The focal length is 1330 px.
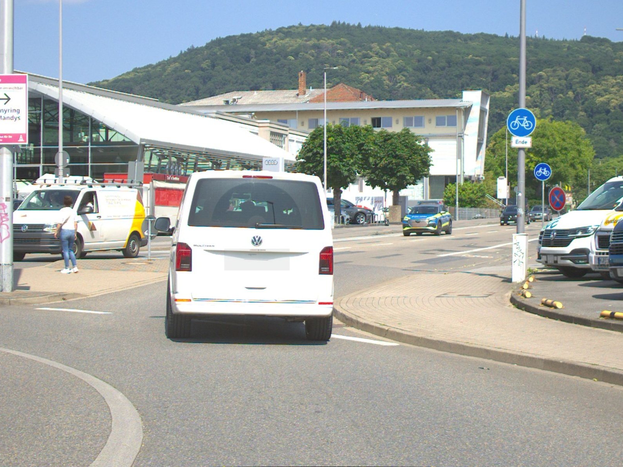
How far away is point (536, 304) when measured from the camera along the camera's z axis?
749 inches

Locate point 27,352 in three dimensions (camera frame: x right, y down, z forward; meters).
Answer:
(-2.87, 1.19, 13.49)

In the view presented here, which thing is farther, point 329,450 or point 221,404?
point 221,404

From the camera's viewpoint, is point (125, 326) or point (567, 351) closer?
point (567, 351)

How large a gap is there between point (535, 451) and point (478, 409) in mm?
1691

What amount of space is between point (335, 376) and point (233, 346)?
282cm

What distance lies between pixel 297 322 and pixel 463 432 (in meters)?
6.44

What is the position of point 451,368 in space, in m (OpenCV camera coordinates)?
(1.39, 1.32, 13.18)

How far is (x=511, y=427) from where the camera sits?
9.49 m

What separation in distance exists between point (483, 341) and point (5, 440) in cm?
779

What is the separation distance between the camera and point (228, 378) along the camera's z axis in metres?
11.6

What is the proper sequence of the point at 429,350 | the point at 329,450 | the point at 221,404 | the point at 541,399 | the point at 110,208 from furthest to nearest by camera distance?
the point at 110,208, the point at 429,350, the point at 541,399, the point at 221,404, the point at 329,450

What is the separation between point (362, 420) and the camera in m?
9.68

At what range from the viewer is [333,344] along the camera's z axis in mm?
15057

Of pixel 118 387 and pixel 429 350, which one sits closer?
pixel 118 387

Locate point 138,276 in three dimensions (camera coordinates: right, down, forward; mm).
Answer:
(-3659, 907, 28145)

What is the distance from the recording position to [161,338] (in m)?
15.4

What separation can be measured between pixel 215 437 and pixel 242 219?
607cm

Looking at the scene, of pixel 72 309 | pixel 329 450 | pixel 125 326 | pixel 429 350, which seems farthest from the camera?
pixel 72 309

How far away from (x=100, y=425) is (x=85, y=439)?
454 millimetres

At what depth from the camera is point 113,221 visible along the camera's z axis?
34554mm

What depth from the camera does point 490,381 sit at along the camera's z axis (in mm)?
12286

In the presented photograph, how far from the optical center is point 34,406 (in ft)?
31.3
